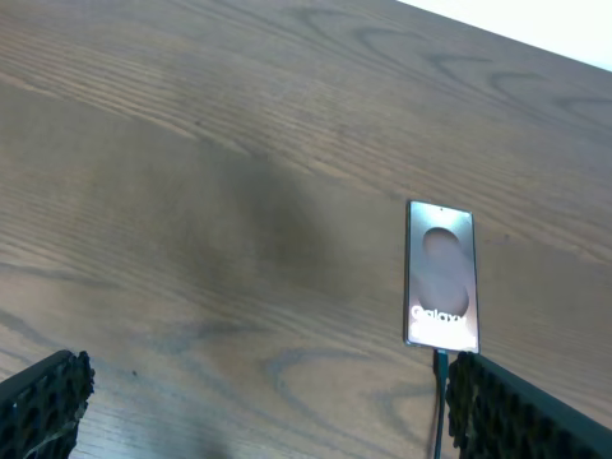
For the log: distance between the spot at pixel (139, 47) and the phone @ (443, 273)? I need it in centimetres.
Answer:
43.8
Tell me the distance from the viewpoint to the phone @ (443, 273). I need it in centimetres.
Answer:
45.5
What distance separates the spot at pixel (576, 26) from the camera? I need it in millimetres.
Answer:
631
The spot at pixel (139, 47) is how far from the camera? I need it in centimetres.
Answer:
48.4
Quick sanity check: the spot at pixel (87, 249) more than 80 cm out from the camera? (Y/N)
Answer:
N
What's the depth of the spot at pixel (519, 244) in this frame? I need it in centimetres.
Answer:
50.0
